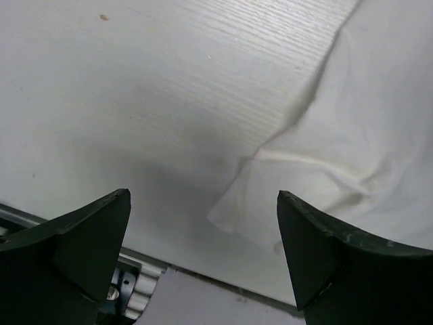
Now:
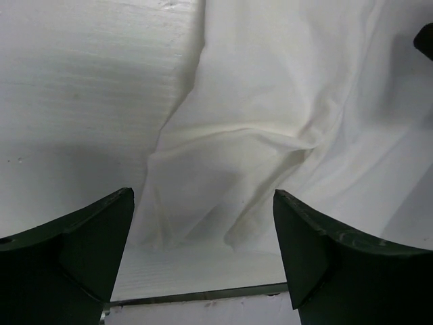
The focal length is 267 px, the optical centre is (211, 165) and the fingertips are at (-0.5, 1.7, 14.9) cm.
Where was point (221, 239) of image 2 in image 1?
[271, 247]
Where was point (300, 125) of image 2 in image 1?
[364, 175]
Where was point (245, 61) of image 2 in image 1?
[337, 117]
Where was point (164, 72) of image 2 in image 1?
[277, 108]
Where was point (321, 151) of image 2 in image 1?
[375, 200]
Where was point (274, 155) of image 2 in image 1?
[336, 191]
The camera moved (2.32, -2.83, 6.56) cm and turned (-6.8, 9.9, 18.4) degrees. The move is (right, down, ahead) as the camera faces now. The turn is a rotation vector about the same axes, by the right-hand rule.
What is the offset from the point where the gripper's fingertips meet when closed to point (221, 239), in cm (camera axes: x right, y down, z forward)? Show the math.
In image 1: (271, 247)
Lens distortion: small
Without the rotation = (271, 247) rotated by (6.8, -9.9, -18.4) degrees = (240, 197)
Shift in y = 197 - 239 = -42 px
Pixels from centre = 197 - 165 = 32 px
Depth = (focal length × move down - pixels from centre × move ahead) / shift = (267 × (-2.83) - 32 × 6.56) / (-42) = (-755.61 - 209.92) / (-42) = -965.53 / (-42) = 23.0 cm
Right of the camera = (x - centre x) × depth / focal length = (221 - 211) × 23.0 / 267 = 0.9 cm
Down from the camera = (y - centre y) × depth / focal length = (239 - 165) × 23.0 / 267 = 6.4 cm
Offset = (right, down, depth) - fingertips = (0.9, 6.4, 23.0) - (-0.5, 1.7, 14.9) = (1.4, 4.7, 8.1) cm
Would closing now pinch that exact spot? no
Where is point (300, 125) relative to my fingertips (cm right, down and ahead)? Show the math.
In image 1: (364, 175)
Lens distortion: small
Without the rotation = (364, 175) rotated by (6.8, -9.9, -18.4) degrees = (301, 105)
Shift in y = 105 - 125 = -20 px
Pixels from centre = 105 - 165 = -60 px
Depth = (focal length × move down - pixels from centre × move ahead) / shift = (267 × (-2.83) - (-60) × 6.56) / (-20) = (-755.61 - (-393.6)) / (-20) = -362.01 / (-20) = 18.1 cm
Right of the camera = (x - centre x) × depth / focal length = (300 - 211) × 18.1 / 267 = 6.0 cm
Down from the camera = (y - centre y) × depth / focal length = (125 - 165) × 18.1 / 267 = -2.7 cm
Offset = (right, down, depth) - fingertips = (6.0, -2.7, 18.1) - (-0.5, 1.7, 14.9) = (6.5, -4.4, 3.2) cm
Would closing now pinch that exact spot? no
